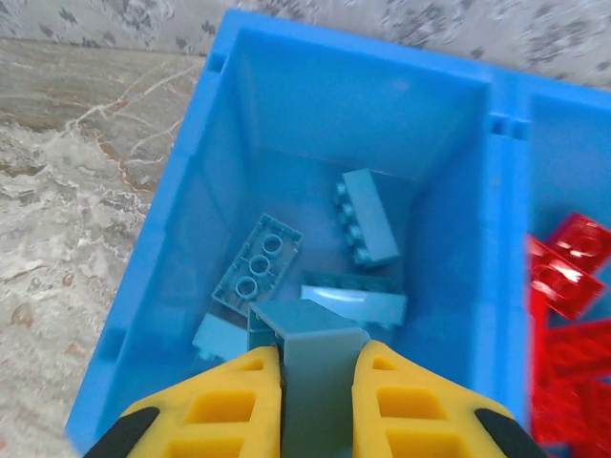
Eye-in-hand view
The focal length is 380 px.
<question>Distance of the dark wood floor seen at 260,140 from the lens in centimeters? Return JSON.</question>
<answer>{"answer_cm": null}</answer>
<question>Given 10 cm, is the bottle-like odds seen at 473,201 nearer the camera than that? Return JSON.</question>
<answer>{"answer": null}</answer>
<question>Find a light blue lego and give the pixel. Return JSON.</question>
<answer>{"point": [310, 334]}</answer>
